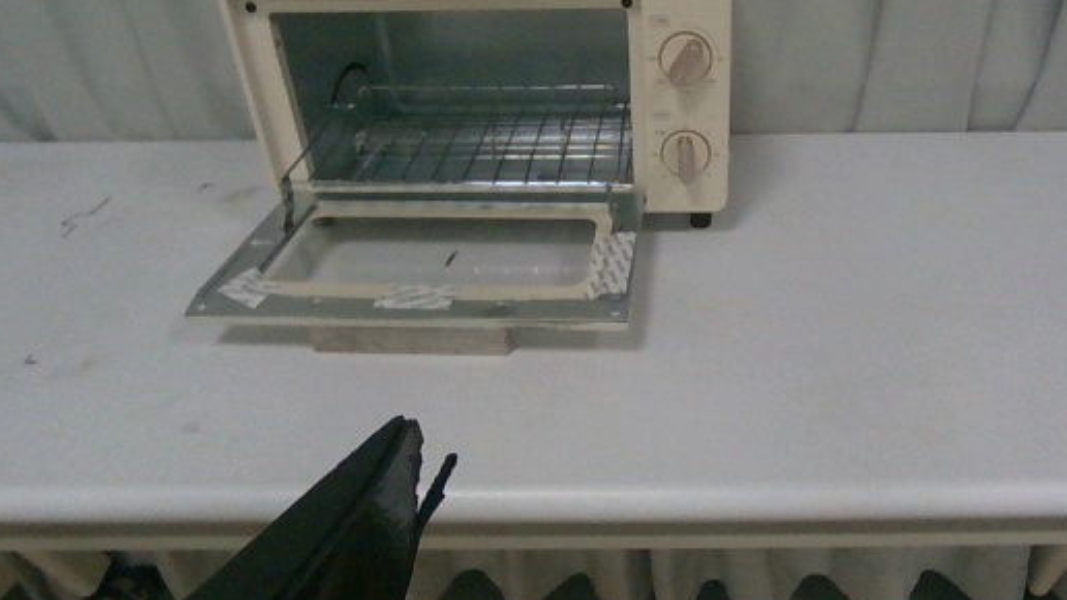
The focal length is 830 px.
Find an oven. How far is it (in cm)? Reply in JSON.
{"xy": [476, 104], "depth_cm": 77.2}
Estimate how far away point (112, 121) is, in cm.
83.4
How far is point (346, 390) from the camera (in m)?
0.51
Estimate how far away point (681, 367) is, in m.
0.52
